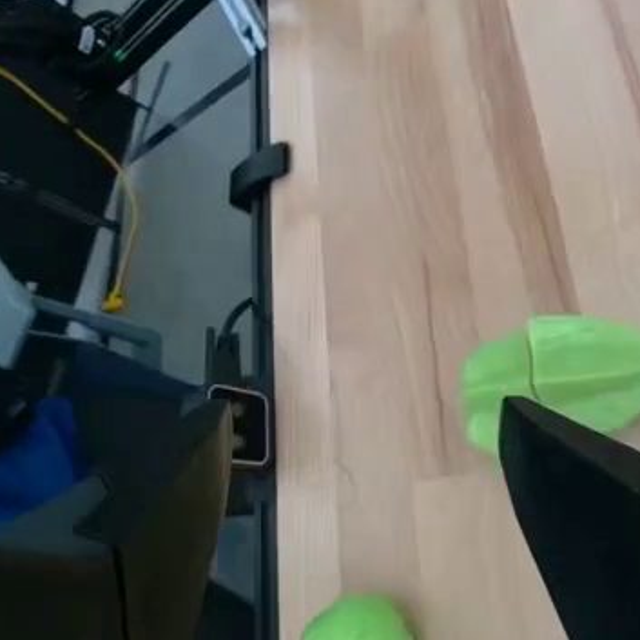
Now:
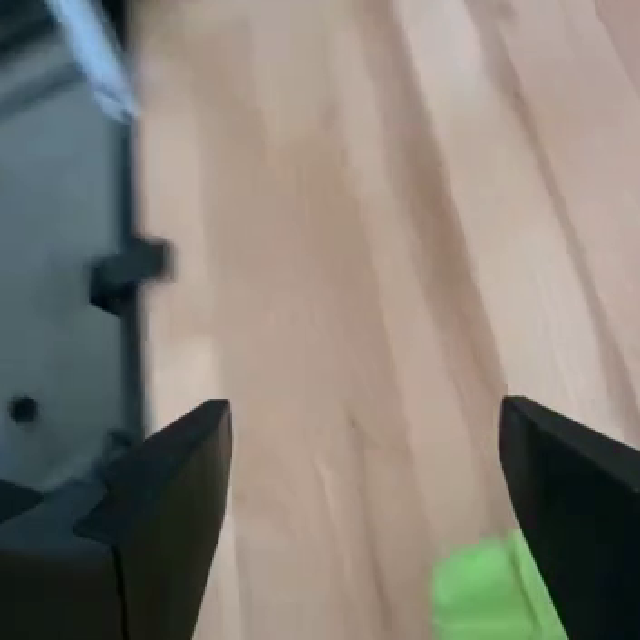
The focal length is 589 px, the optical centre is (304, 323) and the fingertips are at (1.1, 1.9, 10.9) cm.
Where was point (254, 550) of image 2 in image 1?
[343, 381]
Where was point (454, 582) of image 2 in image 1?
[482, 368]
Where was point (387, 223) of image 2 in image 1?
[461, 92]
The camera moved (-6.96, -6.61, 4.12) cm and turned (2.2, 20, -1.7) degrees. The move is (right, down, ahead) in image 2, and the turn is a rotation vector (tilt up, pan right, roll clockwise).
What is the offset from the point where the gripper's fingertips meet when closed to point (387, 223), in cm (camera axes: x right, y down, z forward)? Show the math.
In image 1: (461, 92)
Lens distortion: small
Without the rotation = (461, 92) rotated by (-2.2, -20, 1.7) degrees = (257, 126)
Parallax in x = 257 − 387 = -130 px
Pixels from centre = 257 − 304 = -47 px
Depth = (focal length × move right − pixels from centre × move ahead) / parallax = (589 × (-6.96) − (-47) × 4.12) / (-130) = (-4099.44 − (-193.64)) / (-130) = -3905.8 / (-130) = 30.0 cm
Right of the camera = (x − centre x) × depth / focal length = (387 − 304) × 30.0 / 589 = 4.2 cm
Down from the camera = (y − centre y) × depth / focal length = (223 − 323) × 30.0 / 589 = -5.1 cm
Offset = (right, down, depth) − fingertips = (4.2, -5.1, 30.0) − (1.1, 1.9, 10.9) = (3.1, -7.0, 19.1) cm
Between the fingers? no
